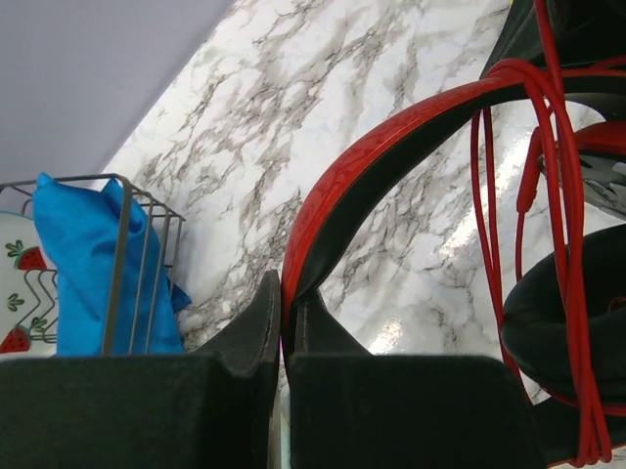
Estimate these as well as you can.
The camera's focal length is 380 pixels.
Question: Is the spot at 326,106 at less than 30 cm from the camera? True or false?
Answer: False

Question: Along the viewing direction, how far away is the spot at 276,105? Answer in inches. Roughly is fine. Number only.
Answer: 20

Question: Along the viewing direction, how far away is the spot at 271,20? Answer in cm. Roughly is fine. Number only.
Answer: 54

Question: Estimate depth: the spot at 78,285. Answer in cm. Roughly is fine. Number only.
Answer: 37

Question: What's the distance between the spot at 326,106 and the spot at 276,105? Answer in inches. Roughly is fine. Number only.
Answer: 3

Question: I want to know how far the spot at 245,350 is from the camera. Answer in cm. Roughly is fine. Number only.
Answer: 8

